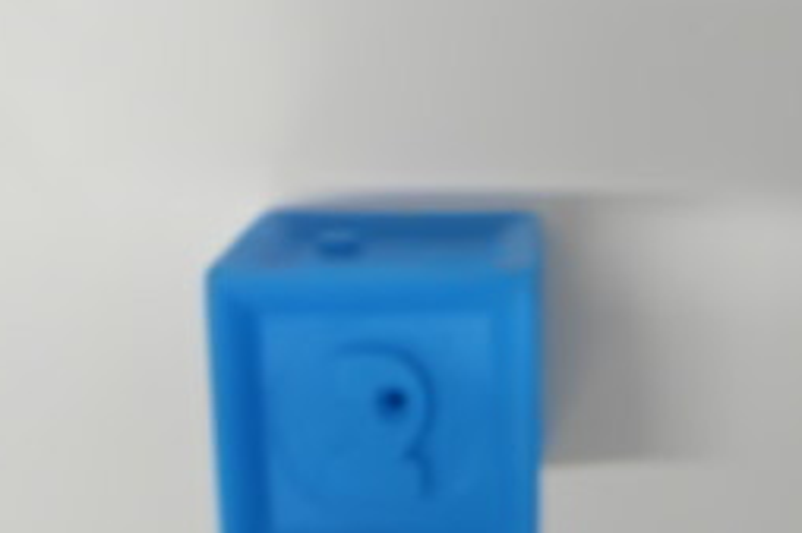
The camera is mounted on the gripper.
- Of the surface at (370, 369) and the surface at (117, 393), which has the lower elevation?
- The surface at (117, 393).
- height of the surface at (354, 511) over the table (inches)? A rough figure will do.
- 2 inches.
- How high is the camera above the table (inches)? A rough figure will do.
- 12 inches.
